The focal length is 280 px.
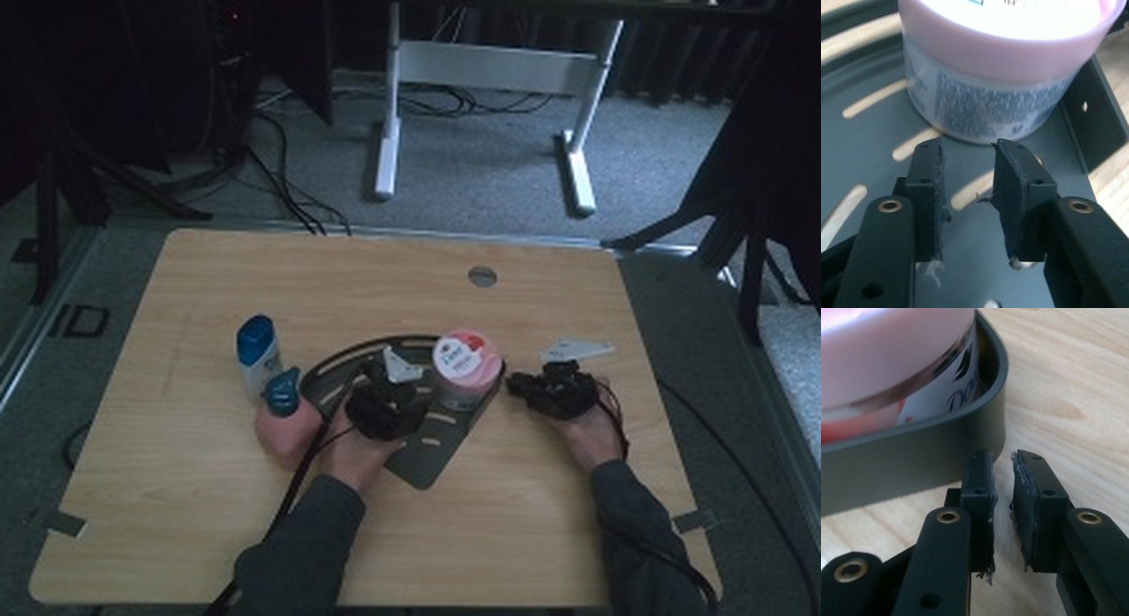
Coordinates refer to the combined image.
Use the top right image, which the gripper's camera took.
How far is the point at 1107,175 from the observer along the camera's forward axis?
16.2cm

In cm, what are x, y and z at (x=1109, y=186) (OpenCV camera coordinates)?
(7.2, 1.8, 15.9)

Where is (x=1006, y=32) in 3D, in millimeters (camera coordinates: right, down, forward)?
(10, -41, 95)

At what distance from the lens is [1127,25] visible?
0.24 meters

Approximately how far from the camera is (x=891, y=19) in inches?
7.71

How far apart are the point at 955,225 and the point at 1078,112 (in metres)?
0.09

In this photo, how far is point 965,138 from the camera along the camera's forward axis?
149 mm

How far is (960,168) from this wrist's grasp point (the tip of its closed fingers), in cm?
3.4

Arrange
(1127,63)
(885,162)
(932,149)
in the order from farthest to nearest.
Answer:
(1127,63)
(885,162)
(932,149)

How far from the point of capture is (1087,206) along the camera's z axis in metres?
0.08

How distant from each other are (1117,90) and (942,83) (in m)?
0.13

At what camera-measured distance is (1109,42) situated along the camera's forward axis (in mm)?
222

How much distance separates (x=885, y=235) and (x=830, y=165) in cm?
9.1

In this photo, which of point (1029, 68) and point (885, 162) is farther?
point (885, 162)

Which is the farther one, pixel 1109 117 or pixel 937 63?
pixel 1109 117

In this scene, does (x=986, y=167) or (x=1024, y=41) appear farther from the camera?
(x=986, y=167)

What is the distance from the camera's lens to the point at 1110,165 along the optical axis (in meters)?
0.17

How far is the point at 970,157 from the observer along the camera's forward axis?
151mm

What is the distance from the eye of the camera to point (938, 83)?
122 mm

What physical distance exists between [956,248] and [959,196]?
2.5cm

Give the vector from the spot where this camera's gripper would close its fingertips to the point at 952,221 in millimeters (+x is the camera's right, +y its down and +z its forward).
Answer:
(-8, 26, 19)

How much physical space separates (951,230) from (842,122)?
0.08 metres

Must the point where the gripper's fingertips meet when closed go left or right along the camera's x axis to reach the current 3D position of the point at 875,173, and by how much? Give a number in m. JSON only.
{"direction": "left", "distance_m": 0.047}

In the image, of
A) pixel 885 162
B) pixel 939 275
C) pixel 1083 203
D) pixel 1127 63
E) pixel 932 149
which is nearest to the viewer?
pixel 1083 203

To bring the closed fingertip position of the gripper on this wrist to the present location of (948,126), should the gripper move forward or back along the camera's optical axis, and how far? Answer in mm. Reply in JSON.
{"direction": "forward", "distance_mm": 32}

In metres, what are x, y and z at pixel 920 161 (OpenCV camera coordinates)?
(-0.018, 0.002, 0.090)

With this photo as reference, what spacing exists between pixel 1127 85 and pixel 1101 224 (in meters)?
0.16
